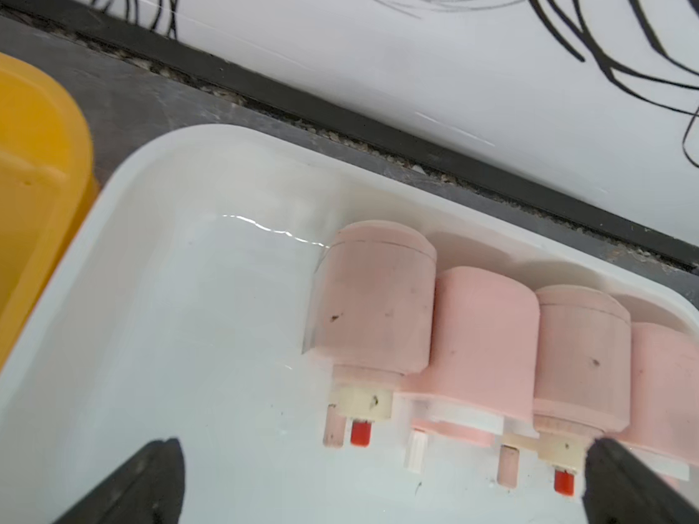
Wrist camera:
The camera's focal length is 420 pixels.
### Give the horizontal offset in the image from the fingertips to the white storage box at (160, 304).
[a] left 4.8 in
[b] right 4.8 in
a

### Along the approach axis, how far is the white storage box at (160, 304) ahead of the jaws?
[a] 4.8 in
[b] 7.3 in
[c] 11.2 in
[d] 17.1 in
a

